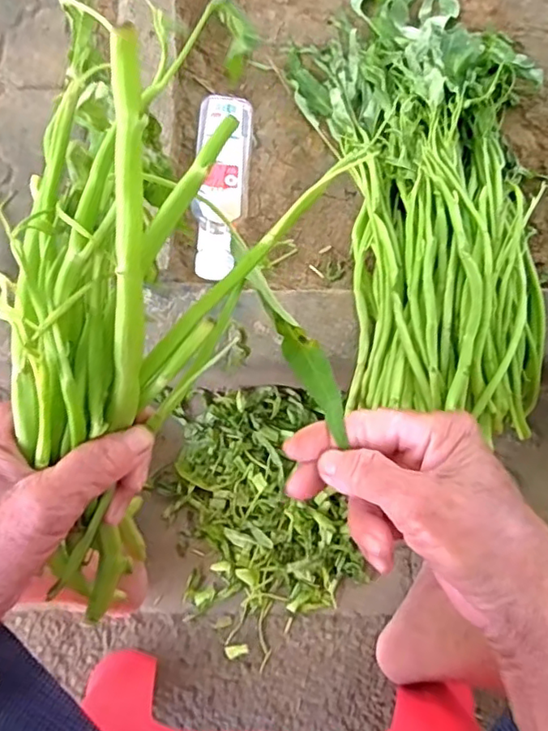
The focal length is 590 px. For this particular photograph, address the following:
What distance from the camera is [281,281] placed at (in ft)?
2.129

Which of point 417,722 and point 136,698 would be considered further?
point 136,698

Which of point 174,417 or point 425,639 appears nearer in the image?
point 425,639

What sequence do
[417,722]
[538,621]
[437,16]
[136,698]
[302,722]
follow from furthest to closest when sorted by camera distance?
[437,16], [302,722], [136,698], [417,722], [538,621]

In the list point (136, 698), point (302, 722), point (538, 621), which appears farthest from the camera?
point (302, 722)

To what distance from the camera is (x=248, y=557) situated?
2.179ft

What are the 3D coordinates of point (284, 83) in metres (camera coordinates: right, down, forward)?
(0.014, -0.348, 0.711)

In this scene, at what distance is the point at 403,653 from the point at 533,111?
24.72 inches

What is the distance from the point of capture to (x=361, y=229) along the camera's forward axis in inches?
24.83

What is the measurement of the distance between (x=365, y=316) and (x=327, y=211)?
154mm

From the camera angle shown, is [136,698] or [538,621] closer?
[538,621]

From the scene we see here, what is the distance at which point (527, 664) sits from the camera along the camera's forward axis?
0.232 metres

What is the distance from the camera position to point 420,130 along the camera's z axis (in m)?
0.626

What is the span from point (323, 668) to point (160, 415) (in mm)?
485

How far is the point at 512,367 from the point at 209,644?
44.1 cm

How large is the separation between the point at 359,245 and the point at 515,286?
0.163m

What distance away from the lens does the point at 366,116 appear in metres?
0.682

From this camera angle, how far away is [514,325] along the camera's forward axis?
0.547 m

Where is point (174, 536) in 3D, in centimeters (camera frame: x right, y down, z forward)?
(-11.4, 19.6, 68.3)

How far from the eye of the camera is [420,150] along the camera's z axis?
0.620 metres

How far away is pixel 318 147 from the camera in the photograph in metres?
0.684

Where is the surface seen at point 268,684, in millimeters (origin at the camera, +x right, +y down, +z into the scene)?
(-5, 344, 643)

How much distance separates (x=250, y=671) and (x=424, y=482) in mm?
500
